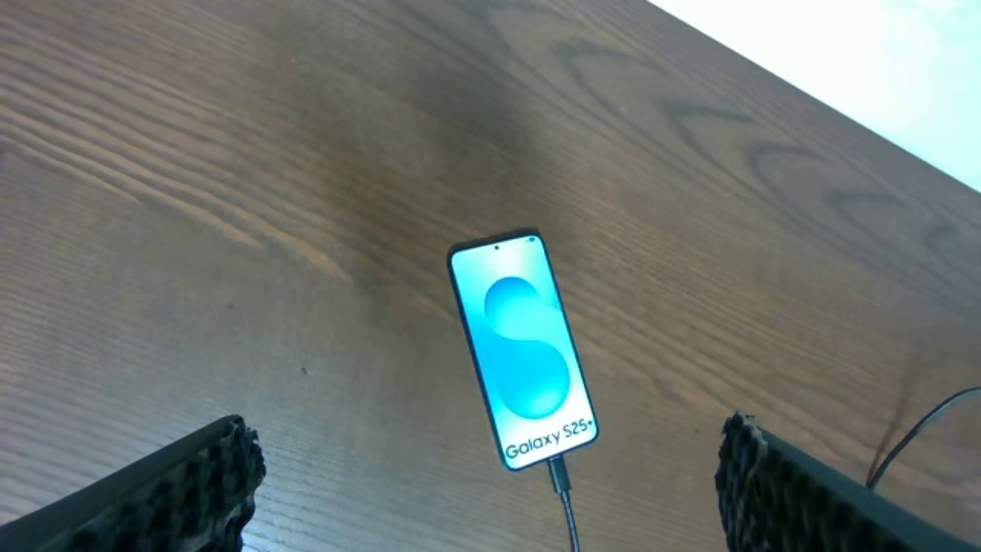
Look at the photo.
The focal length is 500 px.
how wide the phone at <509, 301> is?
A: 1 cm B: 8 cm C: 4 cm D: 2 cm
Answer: B: 8 cm
